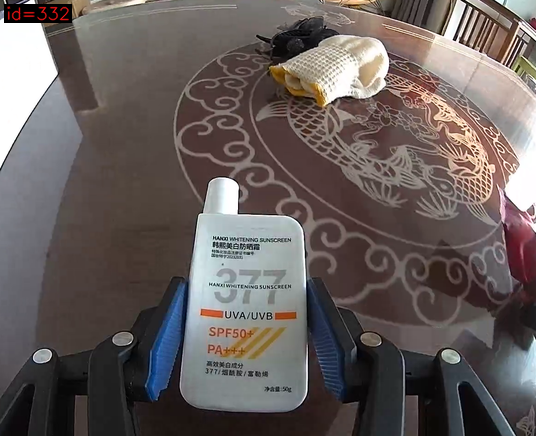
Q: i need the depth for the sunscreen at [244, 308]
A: about 0.110 m
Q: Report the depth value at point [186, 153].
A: about 0.177 m
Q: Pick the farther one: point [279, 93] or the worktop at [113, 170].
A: point [279, 93]
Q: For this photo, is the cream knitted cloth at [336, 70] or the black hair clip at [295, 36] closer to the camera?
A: the cream knitted cloth
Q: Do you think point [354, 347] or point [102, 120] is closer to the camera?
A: point [354, 347]
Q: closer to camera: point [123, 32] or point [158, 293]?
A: point [158, 293]
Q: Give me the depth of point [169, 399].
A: about 0.102 m
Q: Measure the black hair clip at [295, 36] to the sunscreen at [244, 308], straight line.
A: about 0.270 m
